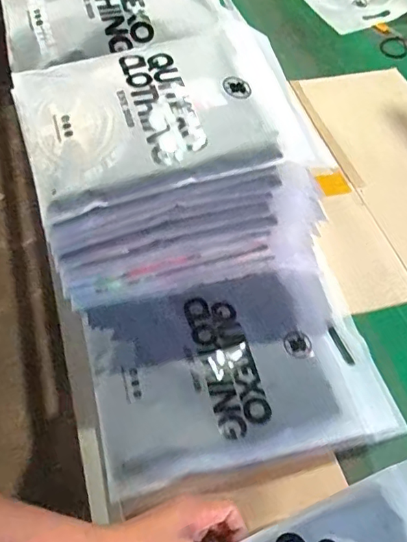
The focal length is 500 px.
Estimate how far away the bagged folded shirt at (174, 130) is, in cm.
62.1
